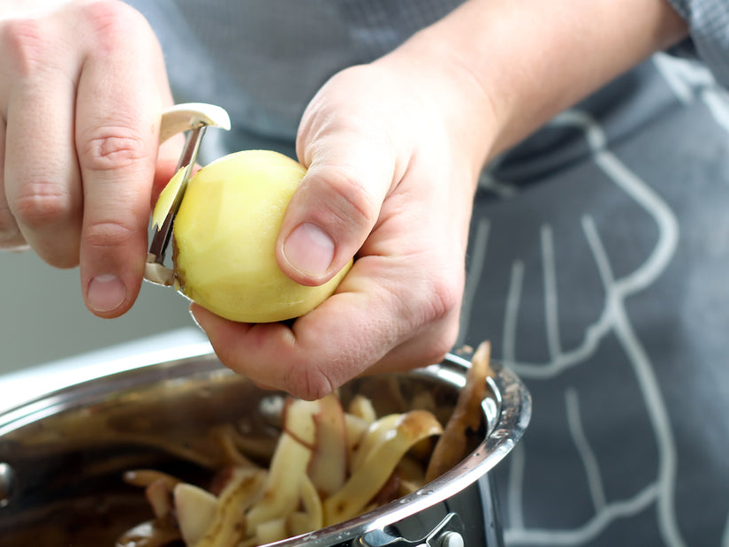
Measured along its longest side, the metal peeler blade is about 60 millimetres.
For the peeled potato @ 240,239, the width is 55 millimetres.
